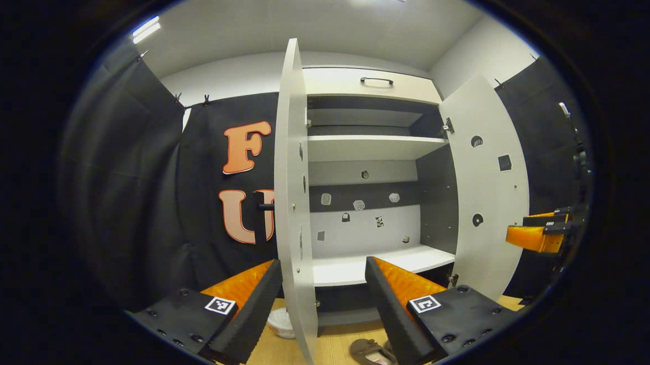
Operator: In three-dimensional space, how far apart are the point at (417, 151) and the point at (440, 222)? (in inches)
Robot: Approx. 13.2 in
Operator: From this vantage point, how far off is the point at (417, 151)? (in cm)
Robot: Approx. 62.9 cm
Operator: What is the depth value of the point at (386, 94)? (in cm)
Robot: Approx. 51.8 cm
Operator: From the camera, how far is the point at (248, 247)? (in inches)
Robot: Approx. 35.4 in
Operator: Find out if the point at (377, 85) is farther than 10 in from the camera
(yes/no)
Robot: Yes
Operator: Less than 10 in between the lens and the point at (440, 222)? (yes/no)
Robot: No
